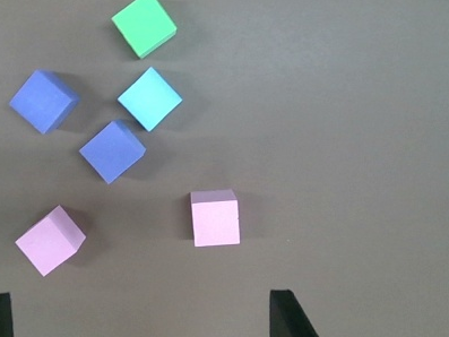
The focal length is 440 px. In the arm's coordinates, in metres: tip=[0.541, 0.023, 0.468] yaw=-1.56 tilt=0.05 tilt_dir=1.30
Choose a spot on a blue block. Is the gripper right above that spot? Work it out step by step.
Blue block: at (45, 101)
Where the gripper would land: (176, 148)
Offset right in the picture ≈ -0.167 m
Offset up in the picture ≈ 0.070 m
Picture right, in the arm's axes = (cos(yaw), sin(yaw)) = (cos(-1.56), sin(-1.56)) = (0.011, -1.000)
Picture up, in the arm's axes = (-sin(yaw), cos(yaw)) = (1.000, 0.011)
Move = offset right × picture right + offset up × picture up = -0.167 × (0.011, -1.000) + 0.070 × (1.000, 0.011) = (0.068, 0.168) m
Goal = tip + move = (0.541, 0.023) + (0.068, 0.168) = (0.609, 0.191) m
Length of the move = √(0.068² + 0.168²) = 0.181 m
Lined up (within 0.02 m)? 0.181 ≥ 0.02, so no
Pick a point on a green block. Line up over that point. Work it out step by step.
Green block: at (146, 25)
Where the gripper would land: (176, 148)
Offset right in the picture ≈ -0.034 m
Offset up in the picture ≈ 0.163 m
Picture right, in the arm's axes = (cos(yaw), sin(yaw)) = (cos(-1.56), sin(-1.56)) = (0.011, -1.000)
Picture up, in the arm's axes = (-sin(yaw), cos(yaw)) = (1.000, 0.011)
Move = offset right × picture right + offset up × picture up = -0.034 × (0.011, -1.000) + 0.163 × (1.000, 0.011) = (0.163, 0.036) m
Goal = tip + move = (0.541, 0.023) + (0.163, 0.036) = (0.704, 0.059) m
Length of the move = √(0.163² + 0.036²) = 0.167 m
Lined up before moving (within 0.02 m)? 0.167 ≥ 0.02, so no
